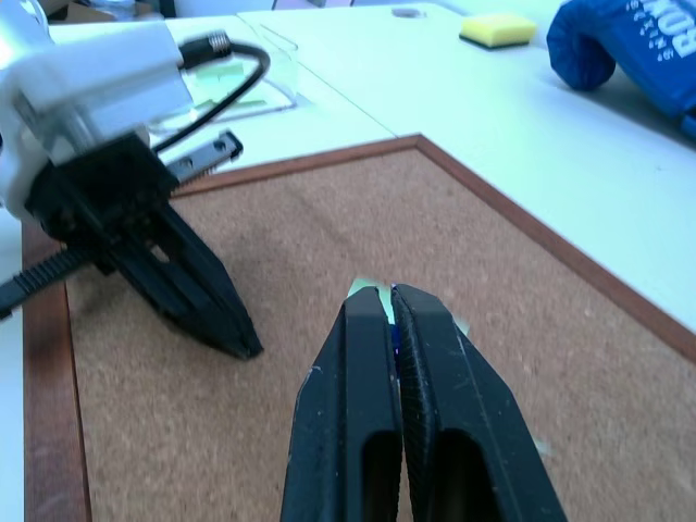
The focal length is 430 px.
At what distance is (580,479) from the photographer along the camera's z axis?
6.25 inches

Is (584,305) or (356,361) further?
(584,305)

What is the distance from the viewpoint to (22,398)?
0.557ft

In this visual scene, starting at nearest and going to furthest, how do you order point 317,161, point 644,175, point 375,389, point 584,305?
point 375,389
point 584,305
point 317,161
point 644,175

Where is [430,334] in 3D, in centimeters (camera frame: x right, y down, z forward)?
(1.5, 1.3, 7.4)

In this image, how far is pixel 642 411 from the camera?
0.182m

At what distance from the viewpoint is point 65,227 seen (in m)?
0.175

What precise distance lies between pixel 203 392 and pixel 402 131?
0.975 feet

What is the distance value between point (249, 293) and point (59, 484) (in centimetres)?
10.6

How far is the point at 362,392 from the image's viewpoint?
2.44 inches

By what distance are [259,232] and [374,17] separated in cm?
59.3

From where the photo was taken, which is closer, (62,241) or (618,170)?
(62,241)

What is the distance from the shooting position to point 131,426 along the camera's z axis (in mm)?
161

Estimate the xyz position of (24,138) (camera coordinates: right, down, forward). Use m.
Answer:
(-0.109, -0.042, 0.145)

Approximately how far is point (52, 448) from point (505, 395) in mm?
162

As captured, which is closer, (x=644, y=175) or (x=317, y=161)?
(x=317, y=161)

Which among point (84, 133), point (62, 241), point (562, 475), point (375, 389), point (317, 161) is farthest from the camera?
point (317, 161)

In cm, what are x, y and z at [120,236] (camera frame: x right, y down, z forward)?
(-9.1, -1.0, 17.4)

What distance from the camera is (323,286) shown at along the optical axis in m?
0.224

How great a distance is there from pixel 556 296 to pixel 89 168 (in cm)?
23.1

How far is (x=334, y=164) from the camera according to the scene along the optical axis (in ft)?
1.045

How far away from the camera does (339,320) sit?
0.080 metres

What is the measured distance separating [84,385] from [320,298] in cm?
10.9
